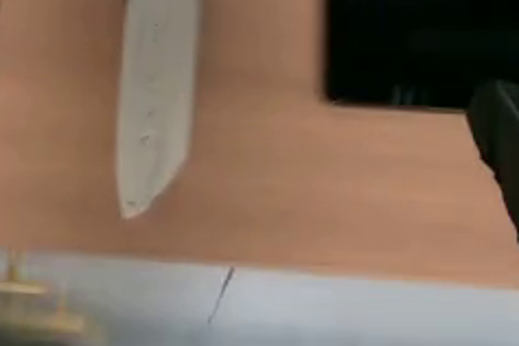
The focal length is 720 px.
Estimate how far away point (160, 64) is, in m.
0.41
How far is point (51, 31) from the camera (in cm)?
43.4
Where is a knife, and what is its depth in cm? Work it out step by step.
Position in the image: (158, 49)
Edges: (125, 9), (198, 13)
Size in the image = √((198 - 125)² + (13 - 9)²) = 73 px
Actual size ≈ 4.3 cm
Distance from the camera = focal length · actual size / size in the image = 720 · 4.3 / 73 = 42.4 cm
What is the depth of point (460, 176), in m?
0.40
